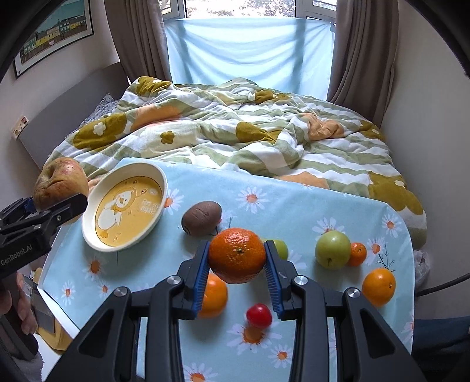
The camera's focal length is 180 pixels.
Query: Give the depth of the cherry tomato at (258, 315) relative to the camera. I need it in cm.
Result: Looks like 17.9 cm.
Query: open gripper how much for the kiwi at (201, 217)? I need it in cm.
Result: It measures about 5.4 cm.
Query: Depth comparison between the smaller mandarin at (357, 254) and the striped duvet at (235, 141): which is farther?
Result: The striped duvet is more distant.
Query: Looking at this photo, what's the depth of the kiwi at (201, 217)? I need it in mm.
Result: About 251 mm from the camera.
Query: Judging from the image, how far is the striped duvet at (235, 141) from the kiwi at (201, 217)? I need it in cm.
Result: The distance is about 50.3 cm.
